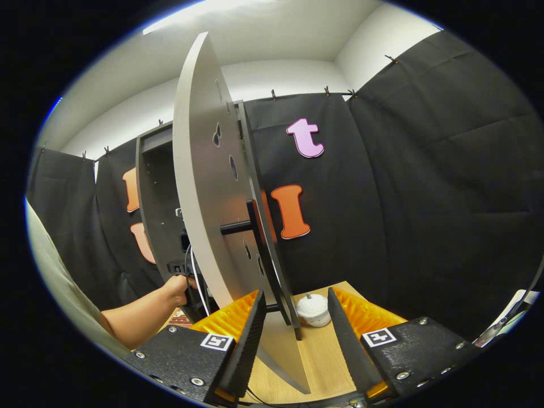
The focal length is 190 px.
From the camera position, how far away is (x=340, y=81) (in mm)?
1092

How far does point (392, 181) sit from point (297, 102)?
2.513ft

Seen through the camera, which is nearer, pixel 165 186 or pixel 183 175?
pixel 183 175

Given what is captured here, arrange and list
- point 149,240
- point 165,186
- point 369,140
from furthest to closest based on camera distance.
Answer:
1. point 369,140
2. point 165,186
3. point 149,240

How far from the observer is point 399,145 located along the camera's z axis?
732 millimetres

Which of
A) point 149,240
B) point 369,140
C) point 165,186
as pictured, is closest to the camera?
point 149,240

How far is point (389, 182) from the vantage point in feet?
2.77

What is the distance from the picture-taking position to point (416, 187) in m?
0.69

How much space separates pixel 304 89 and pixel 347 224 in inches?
44.24

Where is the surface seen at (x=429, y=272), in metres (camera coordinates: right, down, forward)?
(0.849, 0.430, 0.645)

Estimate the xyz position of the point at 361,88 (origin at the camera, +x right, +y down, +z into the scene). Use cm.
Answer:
(53.7, -84.4, 82.1)

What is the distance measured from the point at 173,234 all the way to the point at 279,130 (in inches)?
31.14

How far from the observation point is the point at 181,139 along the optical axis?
0.382ft

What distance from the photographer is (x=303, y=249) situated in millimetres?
916

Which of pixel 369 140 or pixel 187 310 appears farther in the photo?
pixel 369 140

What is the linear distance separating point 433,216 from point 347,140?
67.9 cm

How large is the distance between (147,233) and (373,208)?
1055 mm

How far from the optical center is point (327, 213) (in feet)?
3.02

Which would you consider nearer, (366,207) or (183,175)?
(183,175)

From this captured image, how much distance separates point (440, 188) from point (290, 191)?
0.76 meters

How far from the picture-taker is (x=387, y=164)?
0.83m

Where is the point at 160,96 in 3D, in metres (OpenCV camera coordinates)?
(-0.994, -1.040, 1.060)

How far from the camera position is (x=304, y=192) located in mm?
929
